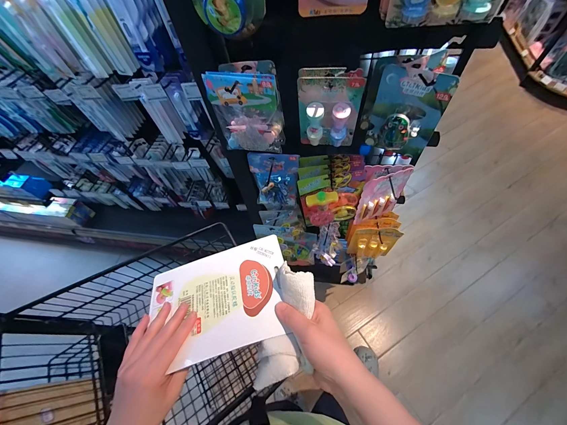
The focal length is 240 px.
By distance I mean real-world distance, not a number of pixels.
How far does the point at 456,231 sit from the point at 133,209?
2.202 metres

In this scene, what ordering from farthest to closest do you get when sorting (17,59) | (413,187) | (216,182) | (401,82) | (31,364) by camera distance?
(413,187) > (216,182) > (17,59) > (31,364) > (401,82)

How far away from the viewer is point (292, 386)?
121.3 cm

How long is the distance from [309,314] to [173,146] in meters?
0.972

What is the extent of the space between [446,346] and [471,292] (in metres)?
0.356

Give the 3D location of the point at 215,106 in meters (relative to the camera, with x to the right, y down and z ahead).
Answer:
(-0.122, -0.191, 0.434)

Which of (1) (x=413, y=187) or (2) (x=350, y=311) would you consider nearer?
(2) (x=350, y=311)

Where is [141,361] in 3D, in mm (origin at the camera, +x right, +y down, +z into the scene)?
(-171, 179, 290)

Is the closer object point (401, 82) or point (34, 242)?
point (401, 82)

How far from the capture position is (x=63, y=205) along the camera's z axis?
1.548 metres

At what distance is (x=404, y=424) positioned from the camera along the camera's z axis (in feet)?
0.792

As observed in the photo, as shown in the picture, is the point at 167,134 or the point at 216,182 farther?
the point at 216,182

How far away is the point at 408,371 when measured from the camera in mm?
1255

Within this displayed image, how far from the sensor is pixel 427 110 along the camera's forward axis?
36.8 centimetres

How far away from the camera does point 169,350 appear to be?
29.8 centimetres

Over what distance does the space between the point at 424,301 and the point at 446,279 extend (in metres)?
0.210

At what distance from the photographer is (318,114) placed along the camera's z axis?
371 millimetres

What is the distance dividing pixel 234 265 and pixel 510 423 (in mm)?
1685

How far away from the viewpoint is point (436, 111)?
36.1cm

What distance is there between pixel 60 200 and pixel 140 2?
1.467 m

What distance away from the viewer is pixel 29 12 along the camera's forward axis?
0.631 meters

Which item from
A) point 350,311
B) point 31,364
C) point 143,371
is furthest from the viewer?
point 350,311

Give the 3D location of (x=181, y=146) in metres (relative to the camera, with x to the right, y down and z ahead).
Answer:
(-0.442, -0.284, 1.043)
